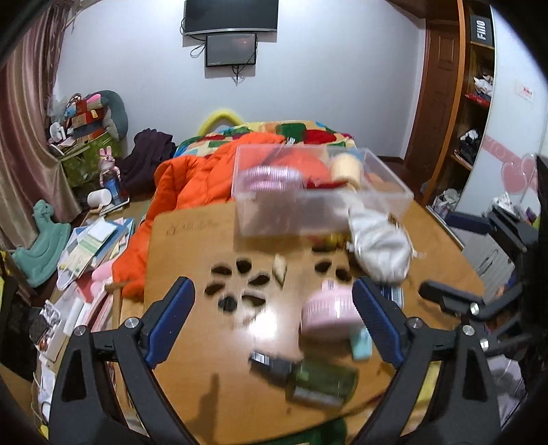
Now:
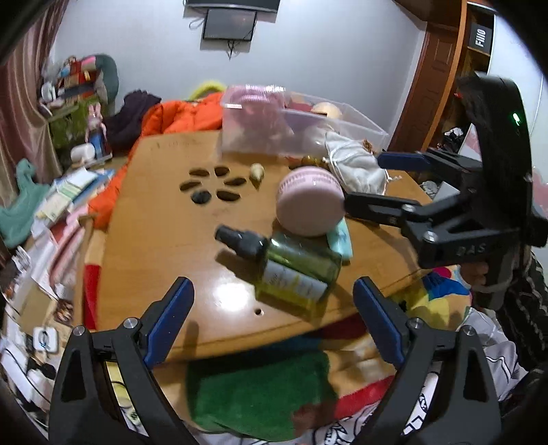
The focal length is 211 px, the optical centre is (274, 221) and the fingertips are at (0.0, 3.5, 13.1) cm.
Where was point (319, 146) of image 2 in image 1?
[342, 219]
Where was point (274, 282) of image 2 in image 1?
[302, 397]
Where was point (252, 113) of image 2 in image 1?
[268, 200]
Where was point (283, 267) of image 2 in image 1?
[309, 390]
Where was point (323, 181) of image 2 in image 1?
[345, 312]
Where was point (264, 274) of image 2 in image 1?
[293, 394]
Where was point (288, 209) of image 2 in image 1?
[313, 332]
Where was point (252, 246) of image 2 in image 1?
[282, 371]
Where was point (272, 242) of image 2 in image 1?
[299, 371]
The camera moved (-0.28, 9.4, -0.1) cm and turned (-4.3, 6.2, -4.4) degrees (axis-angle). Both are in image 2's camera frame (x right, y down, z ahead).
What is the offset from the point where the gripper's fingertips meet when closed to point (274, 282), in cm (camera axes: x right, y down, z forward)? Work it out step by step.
In image 1: (302, 397)
Lens distortion: too large to triangulate
Depth by eye: about 13.7 cm
Right of the camera = (x - centre x) * depth / focal length = (274 - 274) * 13.7 / 211 = 0.0 cm
Down from the camera = (y - centre y) * depth / focal length = (282 - 221) * 13.7 / 211 = 4.0 cm
From the fingertips = (right, down, depth) - fingertips = (0.0, 4.0, 13.7) - (0.0, 3.5, 13.1) = (0.0, 0.5, 0.6) cm
Between the fingers? yes
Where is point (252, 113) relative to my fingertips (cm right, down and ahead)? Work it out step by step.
In image 1: (268, 200)
Lens distortion: too large to triangulate
Depth by eye: about 24.4 cm
Right of the camera: about -2.7 cm
Down from the camera: about -13.8 cm
From the fingertips = (right, down, depth) - fingertips = (-2.7, -13.8, 24.4) - (0.0, 3.5, 13.1) = (-2.7, -17.3, 11.3) cm
Between the fingers? no
